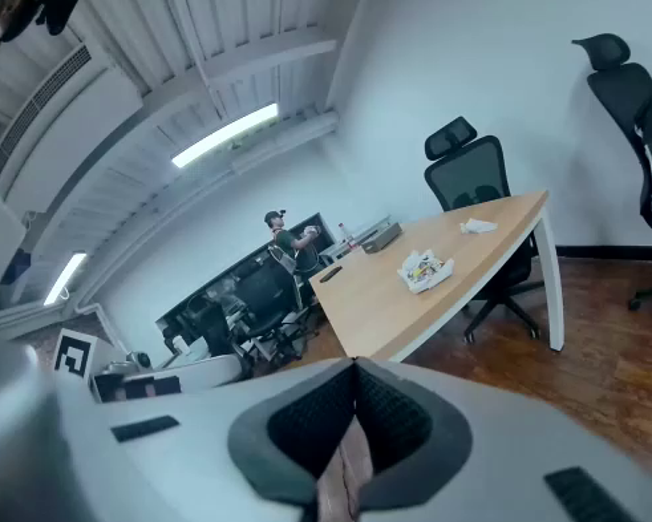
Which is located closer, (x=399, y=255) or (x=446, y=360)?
(x=399, y=255)

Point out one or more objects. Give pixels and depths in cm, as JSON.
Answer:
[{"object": "pack", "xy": [426, 268], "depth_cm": 42.3}]

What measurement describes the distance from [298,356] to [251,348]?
88.2cm

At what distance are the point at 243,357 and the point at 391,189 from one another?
2.573 m

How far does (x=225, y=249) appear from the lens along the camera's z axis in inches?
125.76

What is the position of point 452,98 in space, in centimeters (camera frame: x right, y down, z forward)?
(91.2, -124.5, 108.6)

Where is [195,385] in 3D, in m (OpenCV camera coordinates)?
(-0.110, 0.102, 0.138)

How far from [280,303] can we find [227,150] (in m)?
2.414

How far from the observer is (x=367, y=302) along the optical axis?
0.549 m

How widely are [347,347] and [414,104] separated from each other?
2.031 m

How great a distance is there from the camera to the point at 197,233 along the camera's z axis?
3108mm

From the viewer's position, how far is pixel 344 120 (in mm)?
2550

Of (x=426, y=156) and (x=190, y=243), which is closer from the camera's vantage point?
(x=426, y=156)

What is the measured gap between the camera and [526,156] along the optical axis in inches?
32.91

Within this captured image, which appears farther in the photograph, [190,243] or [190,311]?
[190,243]

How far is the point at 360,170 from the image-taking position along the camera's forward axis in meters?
2.960

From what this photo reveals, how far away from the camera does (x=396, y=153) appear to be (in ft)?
6.691

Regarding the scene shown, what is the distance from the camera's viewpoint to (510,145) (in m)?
0.902
